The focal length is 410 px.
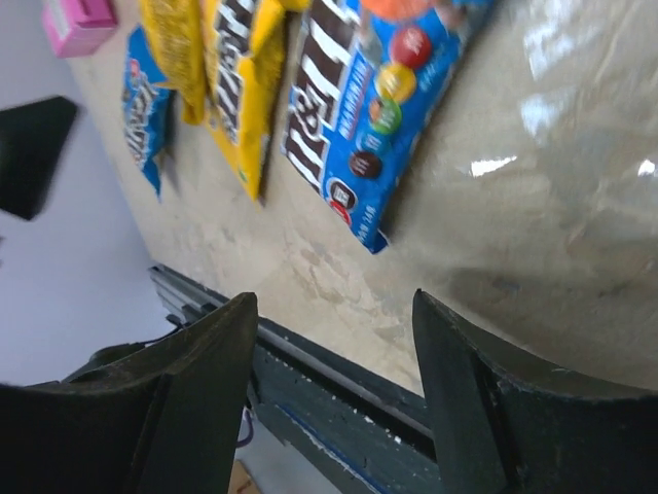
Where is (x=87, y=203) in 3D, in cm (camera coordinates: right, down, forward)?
(-39.1, -7.9, 62.8)

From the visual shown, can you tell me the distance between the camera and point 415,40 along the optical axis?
10.0 centimetres

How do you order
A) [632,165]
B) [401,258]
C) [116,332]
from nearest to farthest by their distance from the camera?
[632,165] < [401,258] < [116,332]

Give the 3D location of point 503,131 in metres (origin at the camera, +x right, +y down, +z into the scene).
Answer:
(0.046, -0.034, 0.111)

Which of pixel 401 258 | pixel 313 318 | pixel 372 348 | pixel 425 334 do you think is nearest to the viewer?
pixel 425 334

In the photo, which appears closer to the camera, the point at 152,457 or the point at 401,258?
the point at 152,457

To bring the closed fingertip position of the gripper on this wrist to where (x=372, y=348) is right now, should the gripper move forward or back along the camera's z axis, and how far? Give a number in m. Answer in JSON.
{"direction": "forward", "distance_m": 0.064}

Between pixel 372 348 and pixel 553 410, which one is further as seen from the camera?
pixel 372 348

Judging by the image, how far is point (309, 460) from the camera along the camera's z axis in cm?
36.5

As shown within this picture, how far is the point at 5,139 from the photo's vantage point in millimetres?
211

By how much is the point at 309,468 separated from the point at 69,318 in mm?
483

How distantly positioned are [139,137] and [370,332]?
0.814 feet

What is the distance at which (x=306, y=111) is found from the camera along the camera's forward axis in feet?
0.454

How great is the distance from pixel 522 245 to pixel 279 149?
13.3cm

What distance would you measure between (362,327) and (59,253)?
1.973ft

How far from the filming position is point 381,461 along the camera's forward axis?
9.91 inches

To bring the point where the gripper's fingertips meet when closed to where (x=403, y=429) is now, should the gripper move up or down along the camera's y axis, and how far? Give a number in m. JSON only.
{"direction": "down", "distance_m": 0.081}

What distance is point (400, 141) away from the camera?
0.123 m

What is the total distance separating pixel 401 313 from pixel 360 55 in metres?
0.111

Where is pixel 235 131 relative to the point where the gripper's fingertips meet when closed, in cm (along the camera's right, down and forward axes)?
(-4.8, -7.8, 4.8)

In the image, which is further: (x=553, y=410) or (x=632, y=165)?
(x=632, y=165)

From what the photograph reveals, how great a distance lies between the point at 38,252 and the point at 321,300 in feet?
1.879

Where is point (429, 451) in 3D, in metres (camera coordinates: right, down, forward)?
(0.048, 0.104, 0.211)

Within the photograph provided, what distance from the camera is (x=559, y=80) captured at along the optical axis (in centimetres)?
9.5

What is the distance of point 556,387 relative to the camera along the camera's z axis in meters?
0.064

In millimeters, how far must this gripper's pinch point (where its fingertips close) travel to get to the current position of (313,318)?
112

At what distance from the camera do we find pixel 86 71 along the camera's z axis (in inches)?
19.51
